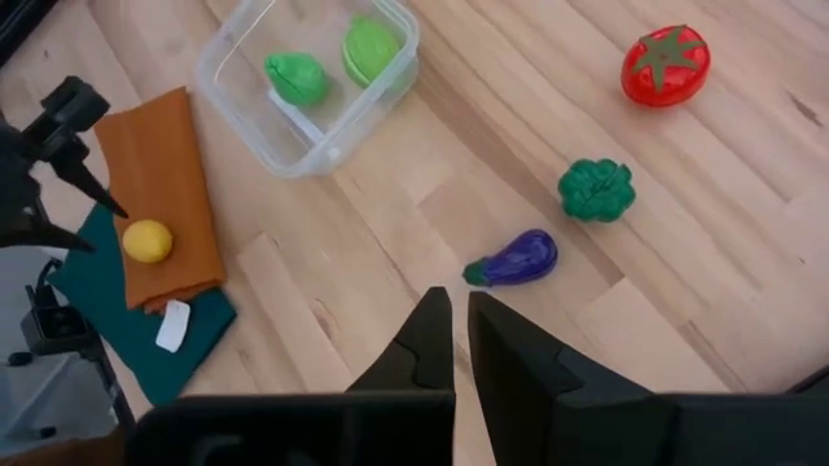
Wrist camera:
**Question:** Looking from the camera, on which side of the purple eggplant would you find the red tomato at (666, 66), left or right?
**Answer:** right

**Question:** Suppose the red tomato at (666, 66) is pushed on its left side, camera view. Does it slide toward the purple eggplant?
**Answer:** no

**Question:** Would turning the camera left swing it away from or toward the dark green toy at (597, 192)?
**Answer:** away from

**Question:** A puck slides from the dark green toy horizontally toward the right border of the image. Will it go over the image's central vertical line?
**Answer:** no

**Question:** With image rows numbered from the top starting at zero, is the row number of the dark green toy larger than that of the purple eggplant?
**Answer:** no

